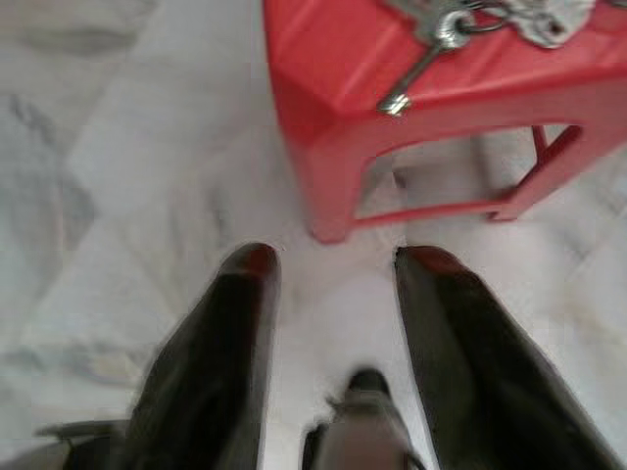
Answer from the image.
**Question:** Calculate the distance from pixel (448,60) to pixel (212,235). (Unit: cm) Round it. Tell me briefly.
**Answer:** The distance of pixel (448,60) from pixel (212,235) is about 54 centimetres.

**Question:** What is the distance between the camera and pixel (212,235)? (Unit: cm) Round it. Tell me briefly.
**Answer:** Pixel (212,235) sits 69 centimetres from the camera.

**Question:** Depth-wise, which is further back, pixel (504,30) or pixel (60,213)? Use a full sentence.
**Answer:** Comparing pixel (504,30) with pixel (60,213), the object at greater depth is pixel (60,213).

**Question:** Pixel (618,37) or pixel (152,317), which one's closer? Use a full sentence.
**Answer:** Between pixel (152,317) and pixel (618,37), the one more in the foreground is pixel (618,37).

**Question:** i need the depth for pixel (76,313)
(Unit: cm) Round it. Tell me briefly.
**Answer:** The image puts pixel (76,313) at a depth of 71 centimetres.

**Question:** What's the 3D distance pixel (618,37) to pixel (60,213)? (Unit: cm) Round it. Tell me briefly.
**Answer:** The 3D distance between pixel (618,37) and pixel (60,213) comes to 84 centimetres.

